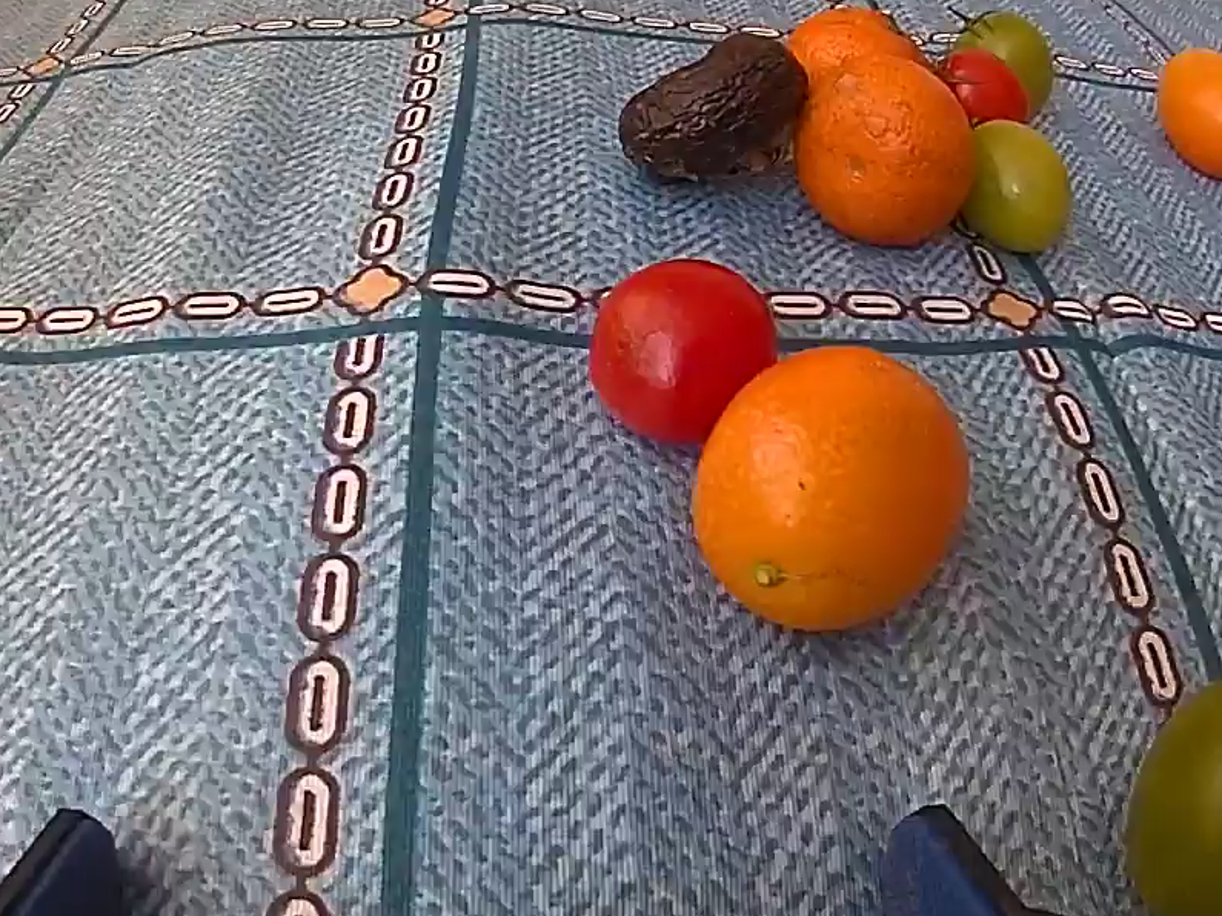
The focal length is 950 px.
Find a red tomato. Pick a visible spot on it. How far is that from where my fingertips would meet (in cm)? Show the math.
Where the fingertips would meet: pixel (489, 806), depth: about 13.1 cm
Red tomato: pixel (684, 329), depth: about 13.3 cm
Ahead = object depth - fingertip depth = 13.3 - 13.1 = 0.2 cm
Right of the fingertips: about 2.9 cm
Down from the fingertips: about -6.8 cm
Total distance = sqrt(ahead^2 + right^2 + down^2) = sqrt(0.2^2 + 2.9^2 + (-6.8)^2) = 7.4 cm
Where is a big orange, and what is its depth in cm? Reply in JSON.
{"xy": [829, 497], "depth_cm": 11.1}
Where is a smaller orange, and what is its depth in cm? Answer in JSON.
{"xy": [1213, 114], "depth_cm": 18.3}
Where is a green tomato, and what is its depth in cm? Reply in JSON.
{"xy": [1018, 205], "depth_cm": 16.6}
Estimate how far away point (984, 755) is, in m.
0.12
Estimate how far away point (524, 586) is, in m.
0.13
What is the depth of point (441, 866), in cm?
11.0
